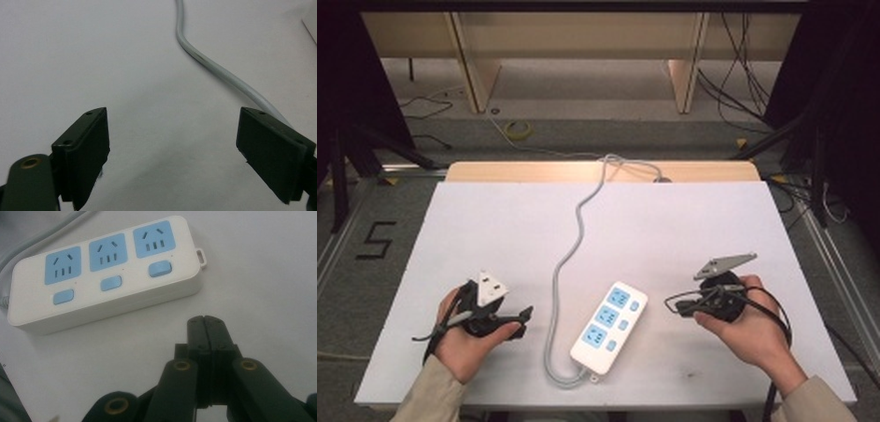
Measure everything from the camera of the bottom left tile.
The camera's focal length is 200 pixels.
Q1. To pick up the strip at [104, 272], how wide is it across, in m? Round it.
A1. roughly 0.07 meters

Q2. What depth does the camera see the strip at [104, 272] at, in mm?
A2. That's 170 millimeters.

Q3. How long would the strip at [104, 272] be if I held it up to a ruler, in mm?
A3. I'd say 175 millimeters.

